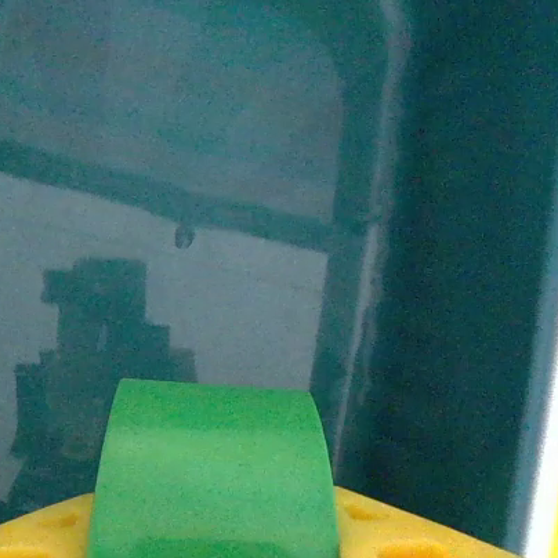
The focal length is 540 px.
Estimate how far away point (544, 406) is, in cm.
13.0
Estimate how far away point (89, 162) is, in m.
0.171
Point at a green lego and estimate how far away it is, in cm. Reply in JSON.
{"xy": [212, 495], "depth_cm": 7.0}
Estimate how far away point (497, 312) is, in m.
0.140
